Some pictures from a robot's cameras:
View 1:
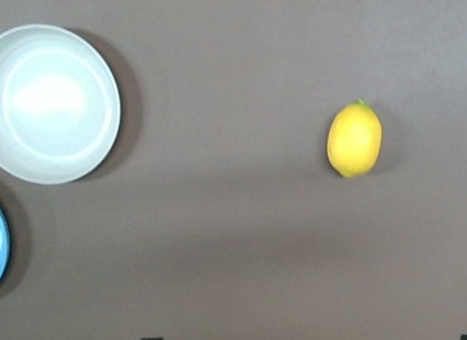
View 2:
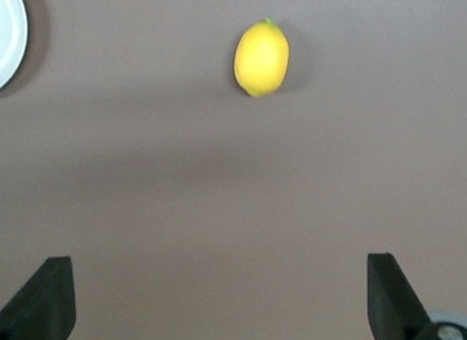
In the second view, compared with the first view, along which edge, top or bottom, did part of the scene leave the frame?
top
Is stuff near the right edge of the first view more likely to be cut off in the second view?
no
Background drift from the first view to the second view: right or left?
left
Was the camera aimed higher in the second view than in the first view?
no
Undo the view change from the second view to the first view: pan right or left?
right
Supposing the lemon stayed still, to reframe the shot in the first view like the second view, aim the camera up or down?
down
